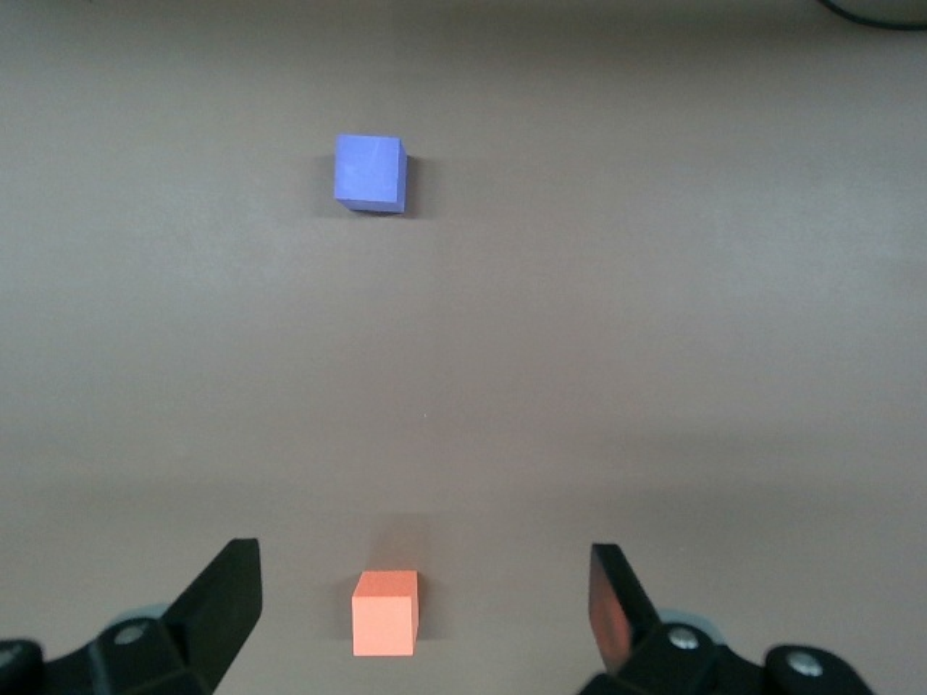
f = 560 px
**After a 300 millimetres push forward along its pointing axis, is the end effector still shy of the blue block?**
yes

**Tell me whether the blue block is left or right of the end effector.**
left

**In the robot's wrist image, does the tool tip move up or down to aim at the blue block?**
up

